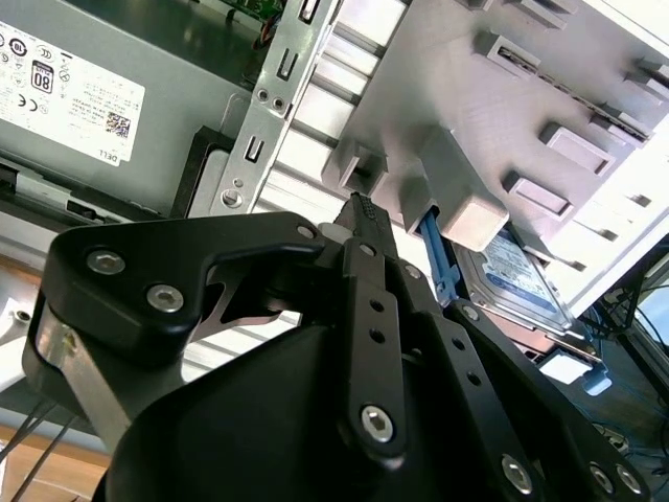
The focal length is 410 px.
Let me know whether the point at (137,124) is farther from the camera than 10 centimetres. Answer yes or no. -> Yes.
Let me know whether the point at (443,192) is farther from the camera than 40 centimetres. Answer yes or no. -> No.
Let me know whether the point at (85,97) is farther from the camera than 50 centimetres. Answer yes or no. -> No.
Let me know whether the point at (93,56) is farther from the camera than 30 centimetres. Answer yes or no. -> No.
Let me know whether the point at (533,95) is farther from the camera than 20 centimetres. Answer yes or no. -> Yes.
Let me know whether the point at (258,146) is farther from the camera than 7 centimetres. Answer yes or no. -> Yes.
